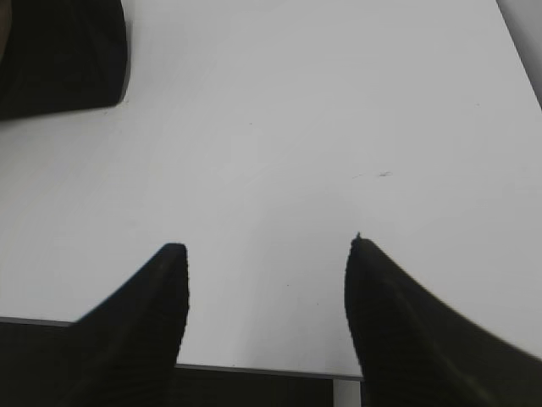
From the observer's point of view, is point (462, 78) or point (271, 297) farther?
point (462, 78)

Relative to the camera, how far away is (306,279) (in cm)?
31.7

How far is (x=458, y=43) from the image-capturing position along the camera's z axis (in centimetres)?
43.6

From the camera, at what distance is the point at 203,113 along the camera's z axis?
0.419 m

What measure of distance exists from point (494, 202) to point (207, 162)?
24.6 centimetres

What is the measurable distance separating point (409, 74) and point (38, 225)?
1.228ft

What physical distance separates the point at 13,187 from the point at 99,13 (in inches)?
7.03

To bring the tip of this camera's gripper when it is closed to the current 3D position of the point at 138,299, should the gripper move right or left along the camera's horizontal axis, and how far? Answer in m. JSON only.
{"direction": "left", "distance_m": 0.027}

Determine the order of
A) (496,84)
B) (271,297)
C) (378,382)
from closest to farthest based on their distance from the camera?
(378,382) → (271,297) → (496,84)

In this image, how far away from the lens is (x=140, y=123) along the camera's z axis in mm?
417

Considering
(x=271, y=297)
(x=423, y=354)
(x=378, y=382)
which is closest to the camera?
(x=423, y=354)

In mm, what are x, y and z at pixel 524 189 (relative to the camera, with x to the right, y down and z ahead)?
(204, 1, 339)

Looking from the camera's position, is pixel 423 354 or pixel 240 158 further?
pixel 240 158

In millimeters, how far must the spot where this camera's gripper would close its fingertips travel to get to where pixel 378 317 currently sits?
37

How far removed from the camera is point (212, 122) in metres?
0.412

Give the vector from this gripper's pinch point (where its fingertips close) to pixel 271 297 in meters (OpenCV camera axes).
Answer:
(0.000, 0.056, 0.191)

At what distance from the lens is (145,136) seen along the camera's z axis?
1.340 ft

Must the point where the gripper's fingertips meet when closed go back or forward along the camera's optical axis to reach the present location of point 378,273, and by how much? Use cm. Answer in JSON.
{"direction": "back", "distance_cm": 2.5}

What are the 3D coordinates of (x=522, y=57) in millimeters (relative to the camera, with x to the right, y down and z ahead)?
(261, -136, 437)

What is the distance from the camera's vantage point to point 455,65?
41.9cm

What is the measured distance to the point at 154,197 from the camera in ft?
1.224

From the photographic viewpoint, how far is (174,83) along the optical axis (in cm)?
44.2

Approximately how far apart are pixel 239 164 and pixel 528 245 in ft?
0.794

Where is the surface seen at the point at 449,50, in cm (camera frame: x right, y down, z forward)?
(18.2, -14.2, 43.1)

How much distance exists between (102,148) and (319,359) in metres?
0.277

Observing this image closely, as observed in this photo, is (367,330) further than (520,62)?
No

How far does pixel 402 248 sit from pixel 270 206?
111 mm
